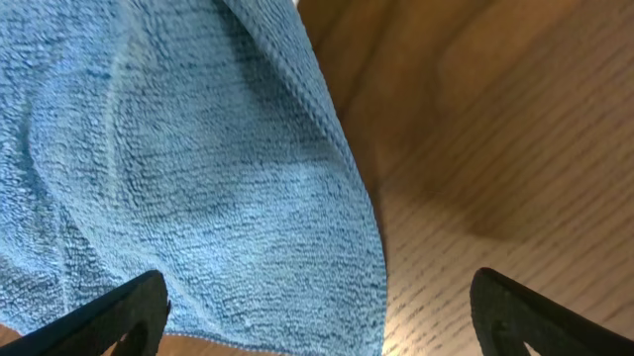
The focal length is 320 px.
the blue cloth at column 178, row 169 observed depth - 11.8 centimetres.
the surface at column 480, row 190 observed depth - 10.8 centimetres.
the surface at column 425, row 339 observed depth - 12.2 centimetres.
